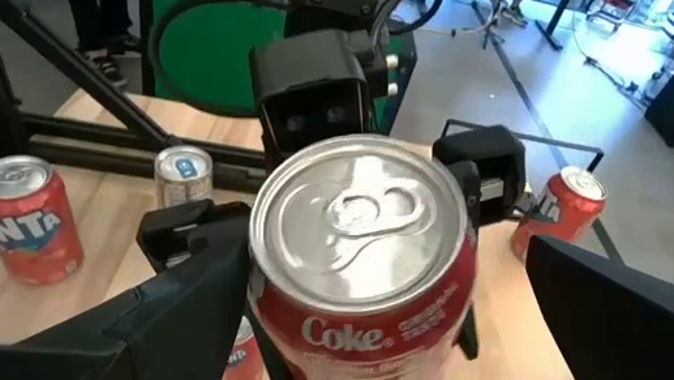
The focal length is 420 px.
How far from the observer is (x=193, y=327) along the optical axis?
0.255ft

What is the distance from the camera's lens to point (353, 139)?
12.1 centimetres

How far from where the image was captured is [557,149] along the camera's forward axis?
2.51 meters

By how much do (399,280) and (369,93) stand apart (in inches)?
4.83

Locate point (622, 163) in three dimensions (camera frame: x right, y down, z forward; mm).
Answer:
(1770, -162, 2512)

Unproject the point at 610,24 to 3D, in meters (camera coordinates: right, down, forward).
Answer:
(2.762, -1.669, 4.066)

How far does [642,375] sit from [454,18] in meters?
4.34

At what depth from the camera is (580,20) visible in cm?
412.2

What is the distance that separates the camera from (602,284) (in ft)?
0.25

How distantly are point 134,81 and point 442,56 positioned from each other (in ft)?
7.18

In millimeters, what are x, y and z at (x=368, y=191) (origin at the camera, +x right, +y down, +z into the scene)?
(8, 0, 113)

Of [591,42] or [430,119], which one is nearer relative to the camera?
[430,119]

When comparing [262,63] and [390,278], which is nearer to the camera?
[390,278]

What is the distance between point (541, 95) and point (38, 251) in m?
3.27

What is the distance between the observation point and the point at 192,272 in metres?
0.08

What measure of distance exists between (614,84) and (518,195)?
4023 mm

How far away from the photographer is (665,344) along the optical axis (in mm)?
64

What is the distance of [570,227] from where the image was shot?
1.514 ft

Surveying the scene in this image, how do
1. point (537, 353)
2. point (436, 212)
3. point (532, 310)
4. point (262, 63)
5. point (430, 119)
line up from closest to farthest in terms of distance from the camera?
point (436, 212)
point (262, 63)
point (537, 353)
point (532, 310)
point (430, 119)

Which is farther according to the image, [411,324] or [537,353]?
[537,353]

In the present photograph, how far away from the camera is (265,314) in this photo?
10.8 centimetres

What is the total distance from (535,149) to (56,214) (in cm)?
252.7

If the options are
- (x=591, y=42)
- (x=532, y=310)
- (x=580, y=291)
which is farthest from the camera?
(x=591, y=42)
